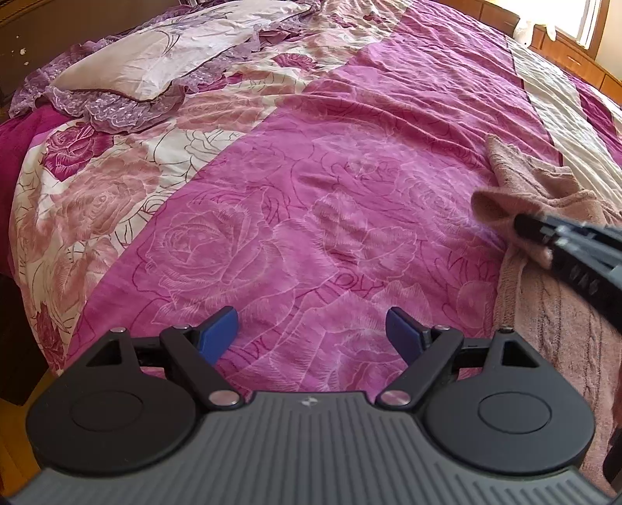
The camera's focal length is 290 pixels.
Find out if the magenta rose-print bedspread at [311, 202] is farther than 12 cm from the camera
yes
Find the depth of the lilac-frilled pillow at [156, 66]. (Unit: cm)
approx. 35.7 cm
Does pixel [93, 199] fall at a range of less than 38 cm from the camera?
yes
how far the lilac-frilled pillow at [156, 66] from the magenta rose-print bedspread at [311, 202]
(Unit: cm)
approx. 37.4 cm
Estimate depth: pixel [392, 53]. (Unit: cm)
approx. 56.1 cm
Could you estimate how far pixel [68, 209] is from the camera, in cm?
approx. 21.4 cm
